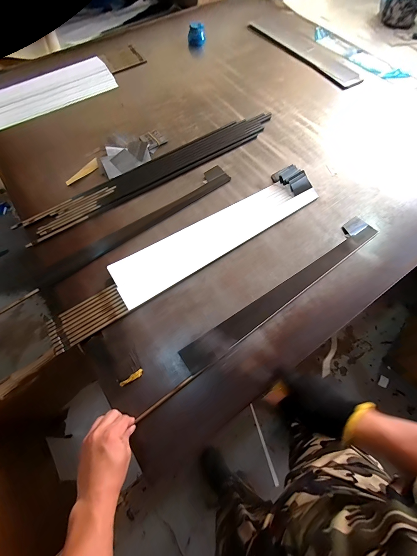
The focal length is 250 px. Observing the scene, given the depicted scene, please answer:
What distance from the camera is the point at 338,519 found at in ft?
0.987

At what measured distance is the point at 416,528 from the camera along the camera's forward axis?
0.767 feet

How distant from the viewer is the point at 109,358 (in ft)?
1.671

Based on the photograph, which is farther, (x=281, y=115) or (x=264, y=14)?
(x=264, y=14)

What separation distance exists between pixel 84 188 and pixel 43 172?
14.1cm

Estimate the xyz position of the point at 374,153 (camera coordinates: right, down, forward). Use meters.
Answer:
(0.708, -0.532, 1.060)

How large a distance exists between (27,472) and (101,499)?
687mm

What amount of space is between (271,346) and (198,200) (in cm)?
42.8

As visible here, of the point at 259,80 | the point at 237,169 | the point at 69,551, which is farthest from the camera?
the point at 259,80

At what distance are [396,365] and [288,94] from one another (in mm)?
1278

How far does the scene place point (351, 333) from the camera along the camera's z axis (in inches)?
51.04

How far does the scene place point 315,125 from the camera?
0.819 m

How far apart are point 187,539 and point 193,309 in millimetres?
1052

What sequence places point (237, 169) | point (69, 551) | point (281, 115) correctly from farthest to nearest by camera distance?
point (281, 115), point (237, 169), point (69, 551)

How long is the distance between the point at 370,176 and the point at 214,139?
798 mm

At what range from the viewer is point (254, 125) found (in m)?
0.811

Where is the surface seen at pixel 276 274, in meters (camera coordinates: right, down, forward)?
(0.162, -0.008, 0.588)

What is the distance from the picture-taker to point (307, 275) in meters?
0.591

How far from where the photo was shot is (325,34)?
1044 millimetres

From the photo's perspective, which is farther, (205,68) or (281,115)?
(205,68)

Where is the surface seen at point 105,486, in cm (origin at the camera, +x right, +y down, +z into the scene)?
(-14.5, 29.1, 34.7)

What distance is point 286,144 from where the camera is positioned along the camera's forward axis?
2.543ft

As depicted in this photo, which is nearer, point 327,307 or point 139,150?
point 327,307
